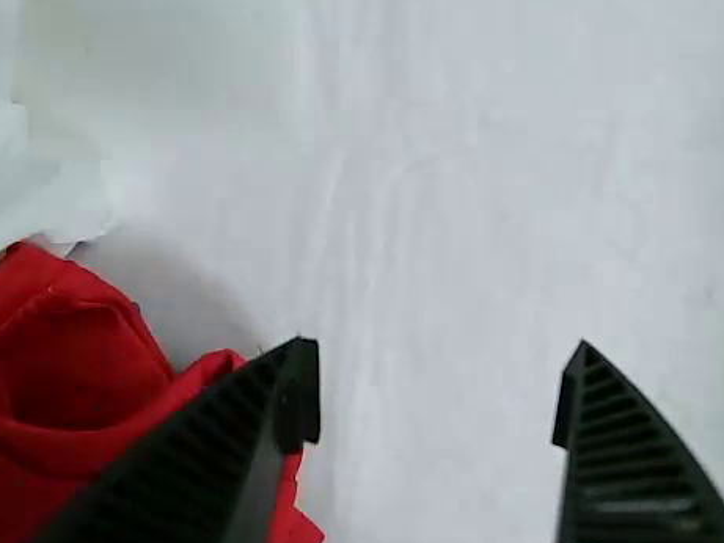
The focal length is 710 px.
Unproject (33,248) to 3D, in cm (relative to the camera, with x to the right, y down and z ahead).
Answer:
(-9.3, -0.6, 20.0)

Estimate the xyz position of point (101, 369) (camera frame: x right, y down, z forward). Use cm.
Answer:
(-7.9, 3.0, 21.5)

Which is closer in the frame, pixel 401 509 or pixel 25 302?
pixel 25 302

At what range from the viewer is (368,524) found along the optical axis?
0.263m

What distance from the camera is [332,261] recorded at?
0.238m

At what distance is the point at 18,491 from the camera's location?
0.168m

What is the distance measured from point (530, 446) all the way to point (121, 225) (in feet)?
0.528

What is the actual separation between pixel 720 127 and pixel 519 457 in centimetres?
12.8

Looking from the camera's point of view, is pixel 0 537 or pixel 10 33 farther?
pixel 10 33

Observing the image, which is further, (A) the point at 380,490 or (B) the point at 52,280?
(A) the point at 380,490

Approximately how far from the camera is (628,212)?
0.756 ft

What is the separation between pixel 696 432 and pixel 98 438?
19.5 cm

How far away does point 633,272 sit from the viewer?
23.5 centimetres

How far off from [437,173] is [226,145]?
6.9cm

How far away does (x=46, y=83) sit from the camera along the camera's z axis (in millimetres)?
227

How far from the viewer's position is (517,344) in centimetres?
24.3

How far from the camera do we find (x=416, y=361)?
24.6 centimetres
